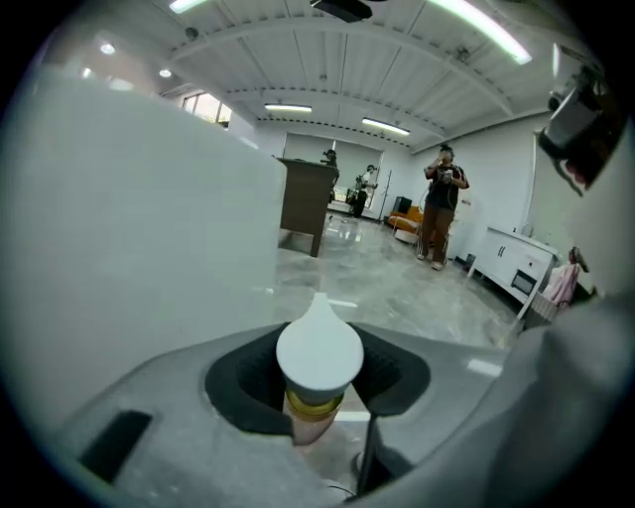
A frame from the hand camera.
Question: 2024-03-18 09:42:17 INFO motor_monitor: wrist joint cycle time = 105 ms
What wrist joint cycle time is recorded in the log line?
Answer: 105 ms

Question: Could you estimate how far pixel (284,288) is from the camera (m)?
Answer: 0.83

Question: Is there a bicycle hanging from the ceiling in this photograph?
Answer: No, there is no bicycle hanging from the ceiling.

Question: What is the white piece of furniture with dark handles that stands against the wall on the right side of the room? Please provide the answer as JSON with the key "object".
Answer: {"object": "cabinet"}

Question: Camera distance of pixel (400,122) (m)?
Answer: 2.89

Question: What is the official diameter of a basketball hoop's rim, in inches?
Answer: 18 inches

Question: Can you tell how far the spot at (303,203) is from the camera (m)?
Answer: 1.15

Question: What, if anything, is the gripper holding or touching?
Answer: The gripper is holding an object with a smooth, rounded white top that tapers to a point and a yellowish band beneath it.

